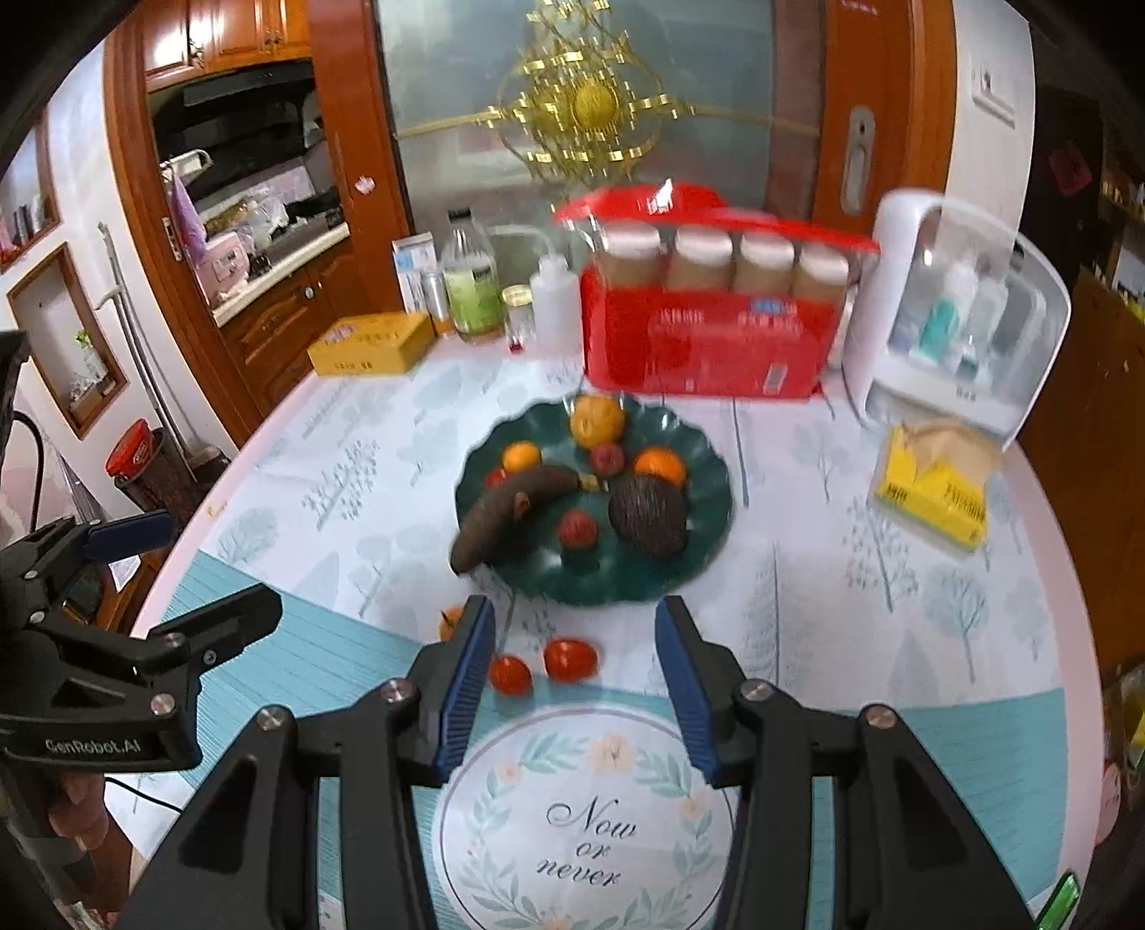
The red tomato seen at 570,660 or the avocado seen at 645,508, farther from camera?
The avocado
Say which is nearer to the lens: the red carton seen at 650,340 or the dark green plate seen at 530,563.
The dark green plate
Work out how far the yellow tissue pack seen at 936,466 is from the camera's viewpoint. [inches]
Approximately 12.1 inches
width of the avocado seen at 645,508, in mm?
Approximately 58 millimetres
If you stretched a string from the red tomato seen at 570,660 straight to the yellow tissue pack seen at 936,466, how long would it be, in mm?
Approximately 371 millimetres
